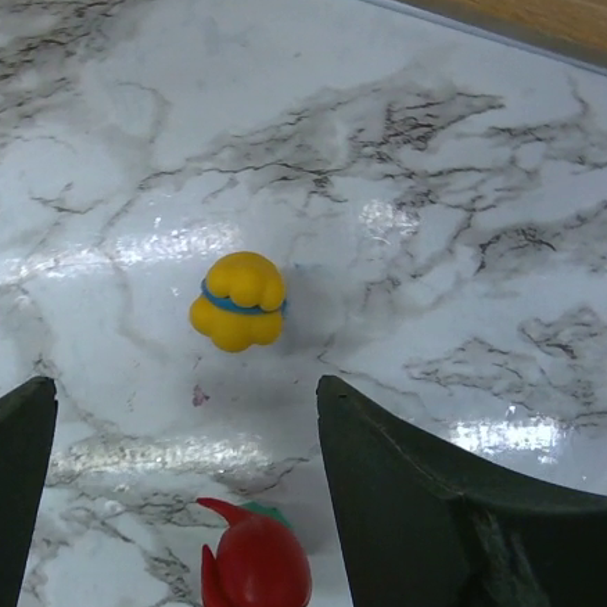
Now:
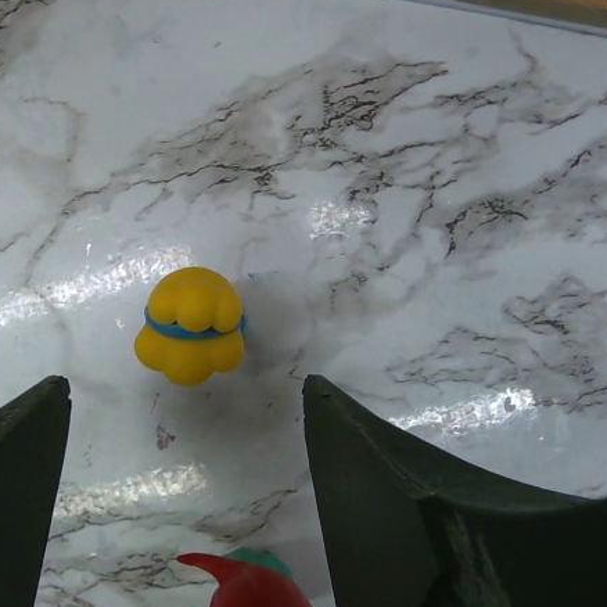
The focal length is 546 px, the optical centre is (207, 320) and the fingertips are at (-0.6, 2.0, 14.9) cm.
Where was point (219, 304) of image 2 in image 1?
[267, 286]
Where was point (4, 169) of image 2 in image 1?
[93, 142]
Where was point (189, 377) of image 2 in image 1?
[231, 345]
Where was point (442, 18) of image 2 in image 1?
[507, 56]
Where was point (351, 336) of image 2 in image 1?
[377, 332]
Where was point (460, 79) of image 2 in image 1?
[514, 114]
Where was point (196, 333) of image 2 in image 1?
[243, 308]
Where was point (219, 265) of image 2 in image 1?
[270, 253]
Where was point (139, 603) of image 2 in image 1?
[156, 535]
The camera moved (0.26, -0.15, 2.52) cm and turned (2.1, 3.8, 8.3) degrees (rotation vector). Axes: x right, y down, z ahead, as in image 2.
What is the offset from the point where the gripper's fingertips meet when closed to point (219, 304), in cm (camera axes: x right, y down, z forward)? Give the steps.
Match in image 1: (267, 286)
Lens distortion: small
Without the rotation = (267, 286) rotated by (-2.1, -3.8, -8.3) degrees = (227, 300)
Parallax in x = 227 - 219 = 8 px, too small to triangulate
Depth by eye ≈ 14.7 cm
Right of the camera = (x - centre x) * depth / focal length = (219 - 207) * 14.7 / 546 = 0.3 cm
Down from the camera = (y - centre y) * depth / focal length = (304 - 320) * 14.7 / 546 = -0.4 cm
Offset = (right, down, depth) - fingertips = (0.3, -0.4, 14.7) - (-0.6, 2.0, 14.9) = (0.9, -2.4, -0.2) cm
Between the fingers? no
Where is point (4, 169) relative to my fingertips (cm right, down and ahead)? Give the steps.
Match in image 1: (93, 142)
Lens distortion: small
Without the rotation = (93, 142) rotated by (-2.1, -3.8, -8.3) degrees = (33, 182)
Parallax in x = 33 - 4 = 29 px
Pixels from centre = 33 - 207 = -174 px
Depth = (focal length * move right - pixels from centre * move ahead) / parallax = (546 * 0.26 - (-174) * 2.52) / 29 = (141.96 - (-438.48)) / 29 = 580.44 / 29 = 20.0 cm
Right of the camera = (x - centre x) * depth / focal length = (4 - 207) * 20.0 / 546 = -7.4 cm
Down from the camera = (y - centre y) * depth / focal length = (169 - 320) * 20.0 / 546 = -5.5 cm
Offset = (right, down, depth) - fingertips = (-7.4, -5.5, 20.0) - (-0.6, 2.0, 14.9) = (-6.8, -7.5, 5.1) cm
Between the fingers? no
